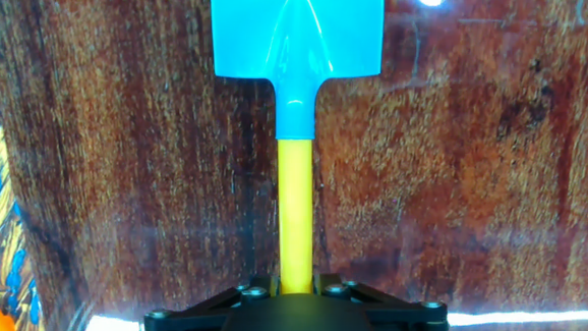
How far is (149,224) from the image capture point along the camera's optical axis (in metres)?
0.330

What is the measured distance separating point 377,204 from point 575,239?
163 millimetres

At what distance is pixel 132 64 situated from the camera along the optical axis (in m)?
0.288

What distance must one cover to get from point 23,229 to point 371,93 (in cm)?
25.9

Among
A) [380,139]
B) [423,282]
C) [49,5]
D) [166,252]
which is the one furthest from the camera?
[423,282]

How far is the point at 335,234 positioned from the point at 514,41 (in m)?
0.179

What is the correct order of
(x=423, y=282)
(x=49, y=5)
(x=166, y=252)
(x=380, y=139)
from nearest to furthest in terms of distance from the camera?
(x=49, y=5) → (x=380, y=139) → (x=166, y=252) → (x=423, y=282)

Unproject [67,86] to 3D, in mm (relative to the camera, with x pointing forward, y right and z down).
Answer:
(290, -141, -50)

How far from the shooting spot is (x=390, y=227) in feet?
1.127

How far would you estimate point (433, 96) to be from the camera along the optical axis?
30.8 centimetres

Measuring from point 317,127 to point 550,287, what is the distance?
24.0 cm

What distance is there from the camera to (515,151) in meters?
0.326

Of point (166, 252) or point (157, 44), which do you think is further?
point (166, 252)

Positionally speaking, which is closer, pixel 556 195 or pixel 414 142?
pixel 414 142

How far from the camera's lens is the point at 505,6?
11.36 inches

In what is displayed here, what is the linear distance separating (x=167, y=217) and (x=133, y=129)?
67 millimetres

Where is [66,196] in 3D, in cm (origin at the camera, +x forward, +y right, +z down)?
(31.7, -15.5, 2.1)

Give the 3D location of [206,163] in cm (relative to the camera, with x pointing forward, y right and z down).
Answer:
(31.5, -6.0, -0.1)

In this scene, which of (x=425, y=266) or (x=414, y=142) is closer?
(x=414, y=142)

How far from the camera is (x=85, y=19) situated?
27.6cm

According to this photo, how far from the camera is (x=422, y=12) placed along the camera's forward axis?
0.941 ft

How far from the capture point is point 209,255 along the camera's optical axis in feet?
1.126

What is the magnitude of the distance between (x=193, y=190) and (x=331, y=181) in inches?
3.81
